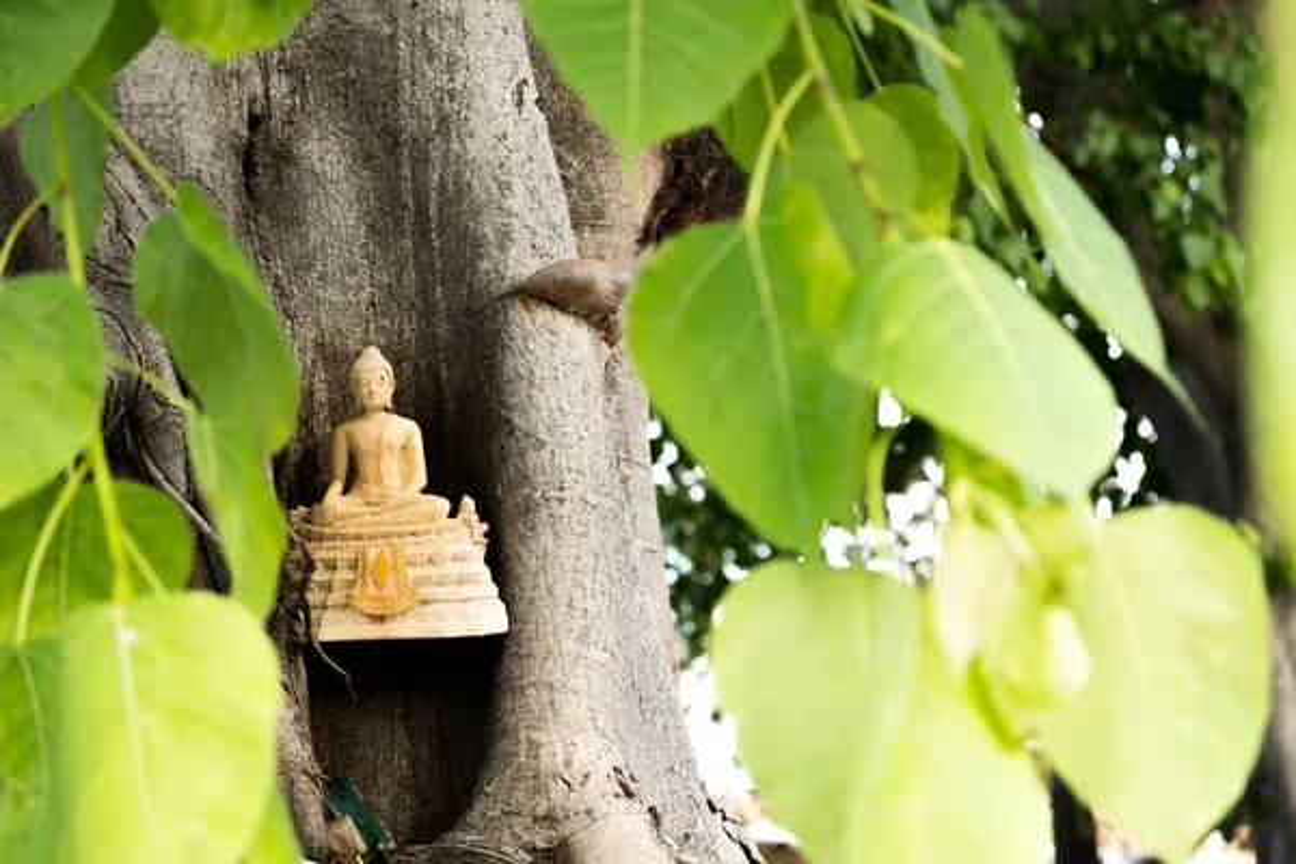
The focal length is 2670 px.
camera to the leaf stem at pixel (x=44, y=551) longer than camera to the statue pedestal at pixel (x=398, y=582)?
nope
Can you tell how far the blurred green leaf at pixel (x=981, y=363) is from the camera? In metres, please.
roughly 0.973 m
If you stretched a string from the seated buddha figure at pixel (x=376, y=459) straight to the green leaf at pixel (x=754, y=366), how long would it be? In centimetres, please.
roughly 164.6 cm
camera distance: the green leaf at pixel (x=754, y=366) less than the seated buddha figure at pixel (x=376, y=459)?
yep
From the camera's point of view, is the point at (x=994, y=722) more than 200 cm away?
nope
